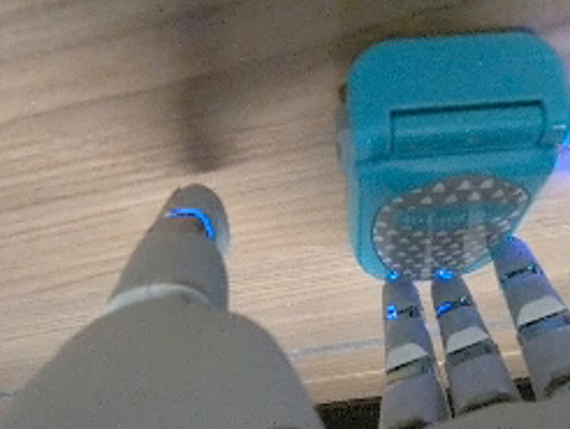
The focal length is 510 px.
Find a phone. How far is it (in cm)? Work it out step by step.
Pixel: (455, 135)
Opposite edges: (344, 162), (563, 147)
Size in pixels = √((563 - 344)² + (162 - 147)²) = 220 px
Real size ≈ 5.1 cm
Depth = focal length · real size / size in pixels = 510 · 5.1 / 220 = 11.8 cm
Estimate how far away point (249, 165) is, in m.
0.162
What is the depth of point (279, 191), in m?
0.177
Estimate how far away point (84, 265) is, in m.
0.214
